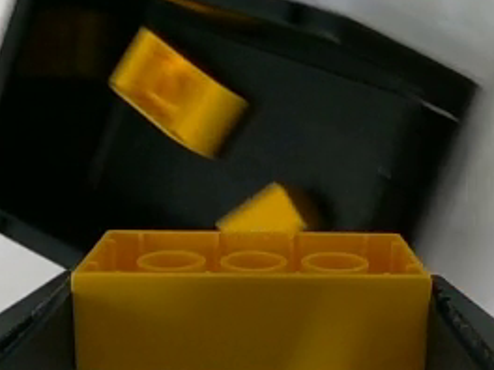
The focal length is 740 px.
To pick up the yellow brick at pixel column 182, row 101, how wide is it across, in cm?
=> about 3 centimeters
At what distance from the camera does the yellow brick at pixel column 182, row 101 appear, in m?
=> about 0.33 meters
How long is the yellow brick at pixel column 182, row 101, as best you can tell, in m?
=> about 0.06 meters
